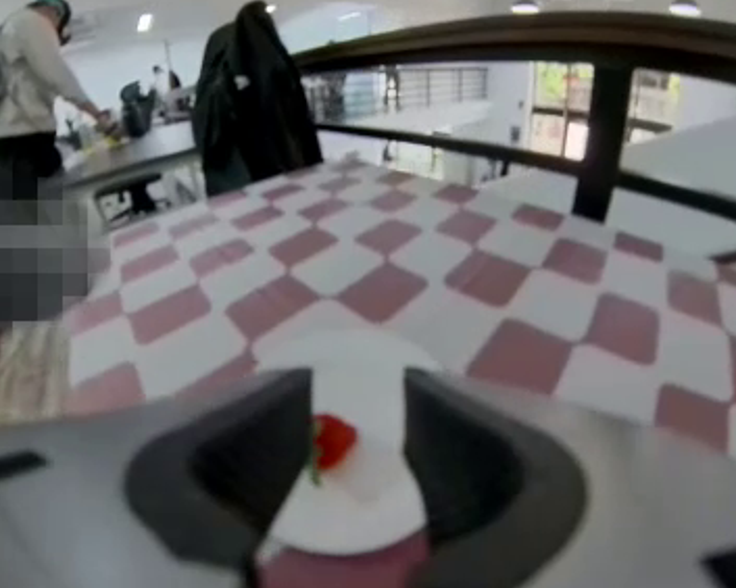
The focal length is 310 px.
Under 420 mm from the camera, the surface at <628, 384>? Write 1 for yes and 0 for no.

1

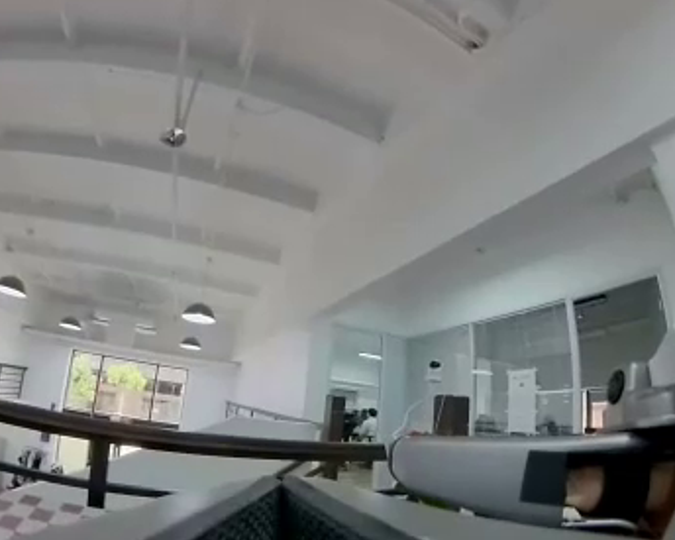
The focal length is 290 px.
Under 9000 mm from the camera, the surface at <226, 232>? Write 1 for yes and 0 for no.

1

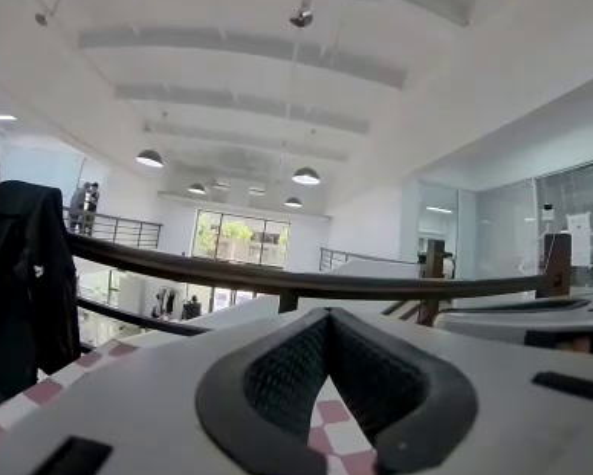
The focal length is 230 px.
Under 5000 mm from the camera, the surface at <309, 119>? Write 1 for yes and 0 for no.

1

